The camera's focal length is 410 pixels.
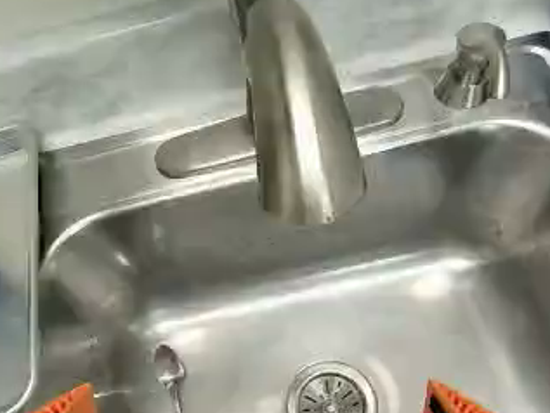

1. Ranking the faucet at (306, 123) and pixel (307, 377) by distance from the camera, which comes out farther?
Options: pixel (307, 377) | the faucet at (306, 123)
pixel (307, 377)
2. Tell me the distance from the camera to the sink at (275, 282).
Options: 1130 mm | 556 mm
556 mm
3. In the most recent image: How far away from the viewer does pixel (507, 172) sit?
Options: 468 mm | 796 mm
468 mm
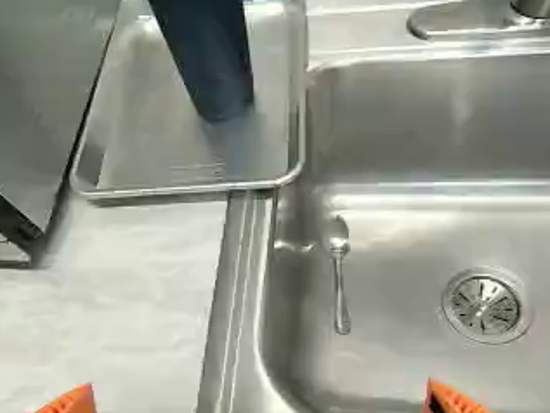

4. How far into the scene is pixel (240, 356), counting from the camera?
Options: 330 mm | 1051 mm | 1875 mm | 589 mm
330 mm
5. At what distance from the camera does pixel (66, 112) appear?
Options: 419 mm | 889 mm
419 mm
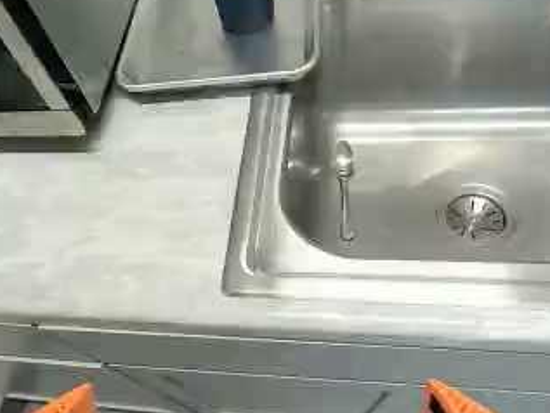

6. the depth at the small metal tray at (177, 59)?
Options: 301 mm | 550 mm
550 mm
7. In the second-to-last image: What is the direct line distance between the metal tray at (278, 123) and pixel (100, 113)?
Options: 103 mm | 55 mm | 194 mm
194 mm
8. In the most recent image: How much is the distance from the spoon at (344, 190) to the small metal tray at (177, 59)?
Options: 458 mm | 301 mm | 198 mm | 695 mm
301 mm
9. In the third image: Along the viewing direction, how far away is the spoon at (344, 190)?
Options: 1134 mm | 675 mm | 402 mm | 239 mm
675 mm
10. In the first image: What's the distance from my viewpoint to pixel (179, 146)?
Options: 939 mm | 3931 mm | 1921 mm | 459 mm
459 mm
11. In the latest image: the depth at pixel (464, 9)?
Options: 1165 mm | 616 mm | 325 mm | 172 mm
616 mm
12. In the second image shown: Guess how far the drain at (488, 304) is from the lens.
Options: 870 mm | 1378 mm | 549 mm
549 mm
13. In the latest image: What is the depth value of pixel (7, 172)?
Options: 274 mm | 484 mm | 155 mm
484 mm
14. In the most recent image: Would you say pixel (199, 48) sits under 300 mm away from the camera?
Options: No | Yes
No
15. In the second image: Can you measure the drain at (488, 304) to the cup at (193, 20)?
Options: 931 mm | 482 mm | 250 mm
482 mm
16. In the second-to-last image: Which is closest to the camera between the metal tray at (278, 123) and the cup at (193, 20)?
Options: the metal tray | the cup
the cup
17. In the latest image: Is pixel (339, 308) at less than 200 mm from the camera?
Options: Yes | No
No
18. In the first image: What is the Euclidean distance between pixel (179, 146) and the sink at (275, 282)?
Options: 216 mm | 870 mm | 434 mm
216 mm
